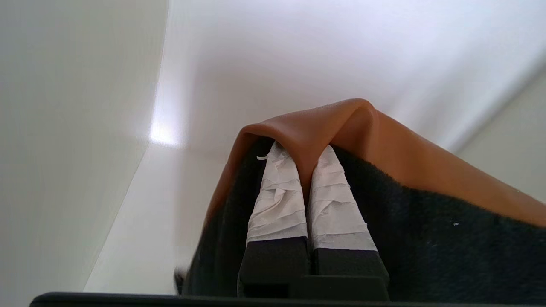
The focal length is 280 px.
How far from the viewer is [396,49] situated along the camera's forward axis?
56.5 cm

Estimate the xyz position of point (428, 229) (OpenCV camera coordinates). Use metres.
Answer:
(0.073, 0.034, 0.133)

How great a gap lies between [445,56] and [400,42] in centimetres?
11.2

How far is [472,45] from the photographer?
57.4cm

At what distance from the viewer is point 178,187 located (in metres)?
0.588

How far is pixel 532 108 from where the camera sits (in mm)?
611

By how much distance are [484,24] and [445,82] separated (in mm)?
126

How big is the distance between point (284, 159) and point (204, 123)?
560 mm

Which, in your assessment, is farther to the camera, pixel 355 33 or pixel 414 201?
pixel 355 33

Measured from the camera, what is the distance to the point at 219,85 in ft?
1.922

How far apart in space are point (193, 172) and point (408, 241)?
564 mm

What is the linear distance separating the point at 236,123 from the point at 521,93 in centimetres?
66.3

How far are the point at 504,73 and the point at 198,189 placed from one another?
729 millimetres

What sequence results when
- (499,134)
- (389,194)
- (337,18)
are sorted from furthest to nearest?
(499,134) → (337,18) → (389,194)

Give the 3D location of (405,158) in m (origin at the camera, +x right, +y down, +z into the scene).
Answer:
(0.067, 0.001, 0.142)

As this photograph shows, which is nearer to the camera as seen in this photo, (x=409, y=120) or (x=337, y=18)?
(x=337, y=18)

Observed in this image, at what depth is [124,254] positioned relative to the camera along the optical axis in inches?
17.04

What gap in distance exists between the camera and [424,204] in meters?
0.136

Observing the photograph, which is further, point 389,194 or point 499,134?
point 499,134

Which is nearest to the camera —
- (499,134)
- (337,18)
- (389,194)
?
(389,194)

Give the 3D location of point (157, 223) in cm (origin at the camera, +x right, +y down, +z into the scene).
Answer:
(-21.1, 12.0, 50.3)

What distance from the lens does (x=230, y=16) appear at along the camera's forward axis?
496mm

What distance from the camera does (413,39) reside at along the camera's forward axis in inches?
21.83
